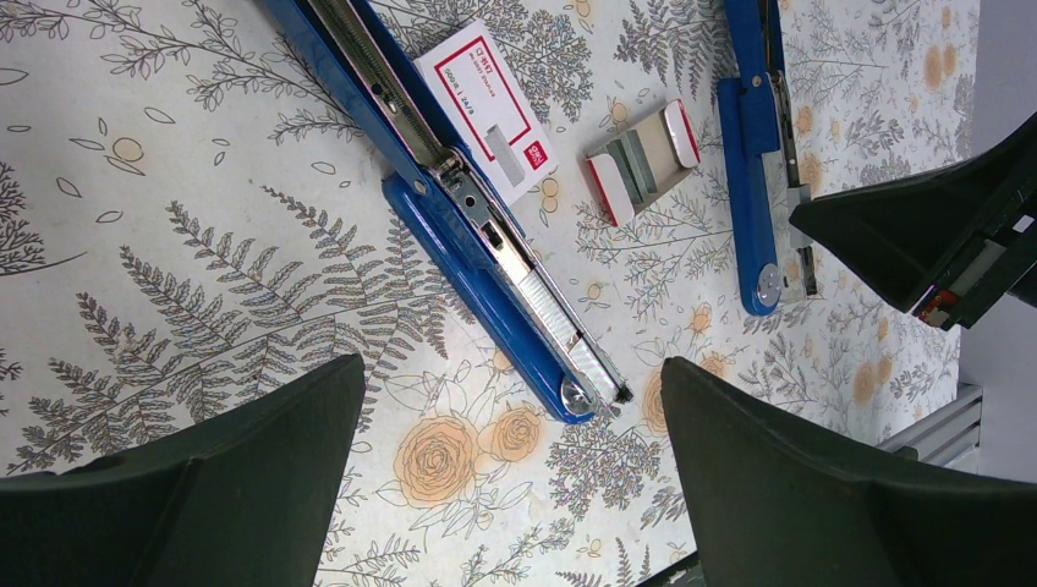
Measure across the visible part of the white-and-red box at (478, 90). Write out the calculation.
Physical span ≈ 6.8 cm
Edge pixels: (446, 39), (536, 183)
Span in pixels = √((536 - 446)² + (183 - 39)²) = 170 px
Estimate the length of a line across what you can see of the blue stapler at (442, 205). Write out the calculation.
Physical span ≈ 3.7 cm
Edge pixels: (408, 228), (485, 177)
Span in pixels = √((485 - 408)² + (228 - 177)²) = 92 px
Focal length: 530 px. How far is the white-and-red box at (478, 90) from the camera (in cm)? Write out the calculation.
Distance from the camera = focal length · physical span / span in pixels = 530 · 6.8 / 170 = 21.2 cm
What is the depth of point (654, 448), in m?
0.308
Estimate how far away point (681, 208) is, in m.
0.304
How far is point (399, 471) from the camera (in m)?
0.219
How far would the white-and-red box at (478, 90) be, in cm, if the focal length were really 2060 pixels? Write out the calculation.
Distance from the camera = focal length · physical span / span in pixels = 2060 · 6.8 / 170 = 82.4 cm
